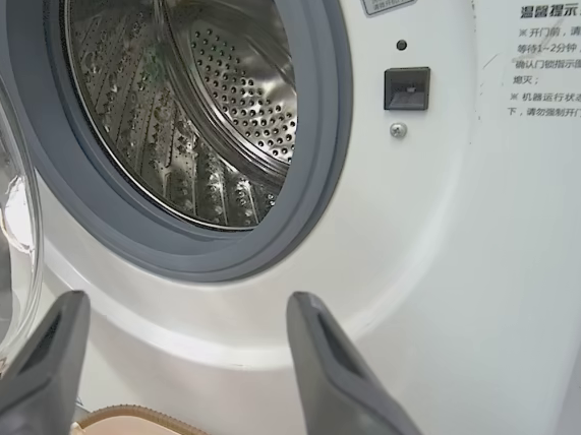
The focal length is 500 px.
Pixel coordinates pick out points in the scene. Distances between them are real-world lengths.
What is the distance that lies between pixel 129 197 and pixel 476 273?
0.323 m

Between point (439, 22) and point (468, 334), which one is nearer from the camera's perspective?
point (439, 22)

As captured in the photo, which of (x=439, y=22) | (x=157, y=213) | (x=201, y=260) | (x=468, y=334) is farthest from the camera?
(x=157, y=213)

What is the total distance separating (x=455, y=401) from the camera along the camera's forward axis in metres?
0.339

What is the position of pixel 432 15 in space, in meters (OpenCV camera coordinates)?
(0.064, -0.094, 0.255)

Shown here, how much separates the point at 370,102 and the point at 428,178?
0.169 feet

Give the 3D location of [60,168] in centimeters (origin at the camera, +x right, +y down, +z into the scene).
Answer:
(-21.8, -4.8, 44.5)

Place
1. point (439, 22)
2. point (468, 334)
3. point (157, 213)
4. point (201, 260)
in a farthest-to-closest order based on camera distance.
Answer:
point (157, 213) > point (201, 260) > point (468, 334) > point (439, 22)

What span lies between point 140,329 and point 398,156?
1.016ft

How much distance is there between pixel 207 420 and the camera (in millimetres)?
485

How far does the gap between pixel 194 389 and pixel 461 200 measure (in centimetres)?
31.3

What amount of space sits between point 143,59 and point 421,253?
463 millimetres

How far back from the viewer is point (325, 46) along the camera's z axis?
0.279 metres

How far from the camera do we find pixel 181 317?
46.1 cm

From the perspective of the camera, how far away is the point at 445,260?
0.297 meters

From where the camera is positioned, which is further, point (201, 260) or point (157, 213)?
point (157, 213)

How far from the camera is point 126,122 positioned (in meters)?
0.553

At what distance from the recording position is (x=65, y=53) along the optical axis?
44.7 cm

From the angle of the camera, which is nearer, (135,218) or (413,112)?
(413,112)

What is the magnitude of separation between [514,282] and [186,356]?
283 millimetres

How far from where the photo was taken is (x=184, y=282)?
439 mm

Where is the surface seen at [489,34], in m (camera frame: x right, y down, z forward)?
(0.082, -0.078, 0.236)

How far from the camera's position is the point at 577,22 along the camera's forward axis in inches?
8.76
